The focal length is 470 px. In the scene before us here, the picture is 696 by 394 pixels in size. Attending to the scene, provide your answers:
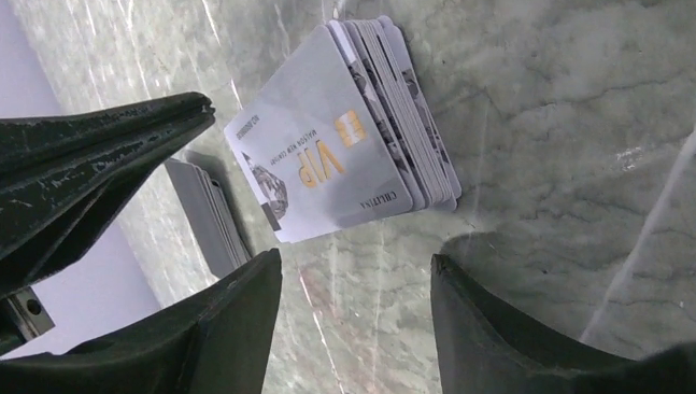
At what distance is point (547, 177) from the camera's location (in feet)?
0.350

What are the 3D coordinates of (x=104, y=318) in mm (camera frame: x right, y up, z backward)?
(-355, -177, -696)

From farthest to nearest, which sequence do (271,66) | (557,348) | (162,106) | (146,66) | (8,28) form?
(8,28), (146,66), (271,66), (162,106), (557,348)

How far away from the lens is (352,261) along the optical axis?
19.5 centimetres

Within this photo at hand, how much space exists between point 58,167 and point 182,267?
1.138ft

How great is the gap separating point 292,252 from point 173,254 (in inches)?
10.50

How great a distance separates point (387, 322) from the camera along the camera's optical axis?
193 millimetres

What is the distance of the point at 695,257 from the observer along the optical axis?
88 millimetres

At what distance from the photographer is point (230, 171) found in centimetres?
25.7

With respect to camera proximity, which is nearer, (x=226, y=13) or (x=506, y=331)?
(x=506, y=331)

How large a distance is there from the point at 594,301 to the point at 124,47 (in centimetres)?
30.9

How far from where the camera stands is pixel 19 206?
124 millimetres

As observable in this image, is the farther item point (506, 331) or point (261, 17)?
point (261, 17)

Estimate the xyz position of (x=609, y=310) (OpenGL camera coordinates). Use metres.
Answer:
(0.063, -0.027, -0.108)

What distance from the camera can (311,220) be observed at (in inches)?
6.79

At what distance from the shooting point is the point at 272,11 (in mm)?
163

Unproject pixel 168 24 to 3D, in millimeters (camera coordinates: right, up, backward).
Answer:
(-89, 86, -237)

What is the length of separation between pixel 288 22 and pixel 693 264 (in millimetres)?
134

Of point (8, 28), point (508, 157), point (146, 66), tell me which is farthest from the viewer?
point (8, 28)

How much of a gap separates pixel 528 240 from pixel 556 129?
32mm

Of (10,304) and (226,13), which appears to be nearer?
(10,304)

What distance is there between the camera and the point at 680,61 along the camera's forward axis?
7.7 centimetres

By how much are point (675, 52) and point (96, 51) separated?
388 millimetres
